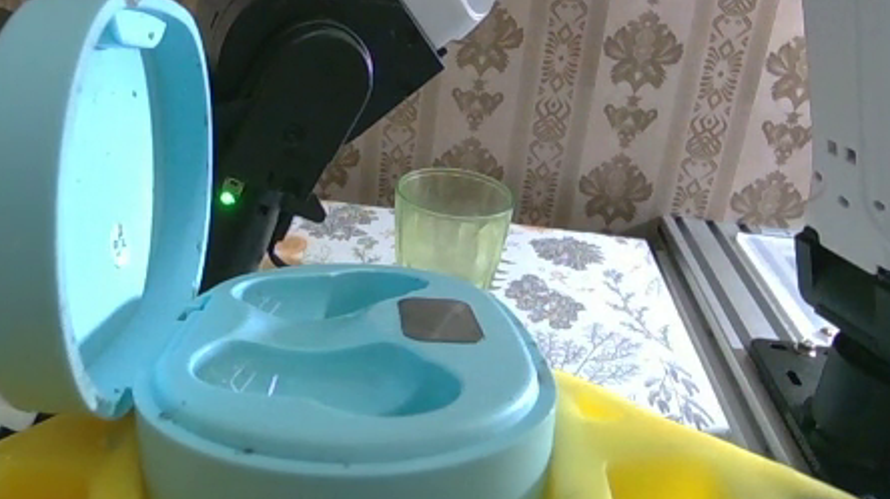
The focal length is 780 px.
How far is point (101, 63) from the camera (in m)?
0.081
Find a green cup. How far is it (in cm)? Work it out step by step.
Pixel: (466, 235)
Opposite edges: (396, 207), (506, 238)
Apparent size = √((506 − 396)² + (238 − 207)²) = 114 px
True size ≈ 7.7 cm
Distance = focal length × true size / apparent size = 780 × 7.7 / 114 = 52.7 cm
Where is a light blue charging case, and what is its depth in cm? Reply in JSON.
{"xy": [345, 421], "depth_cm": 6.0}
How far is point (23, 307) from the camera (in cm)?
5.8
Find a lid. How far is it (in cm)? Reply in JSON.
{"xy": [83, 195], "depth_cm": 7.7}
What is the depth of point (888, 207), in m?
0.360
